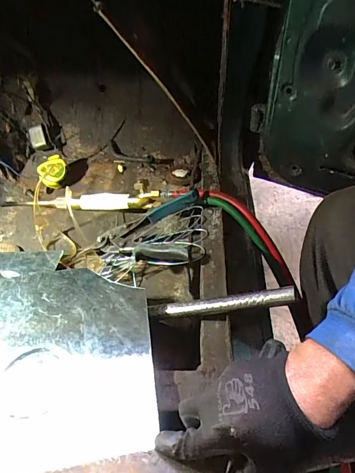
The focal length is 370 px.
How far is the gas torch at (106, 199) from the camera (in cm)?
73.0
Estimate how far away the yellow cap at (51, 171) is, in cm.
81.5
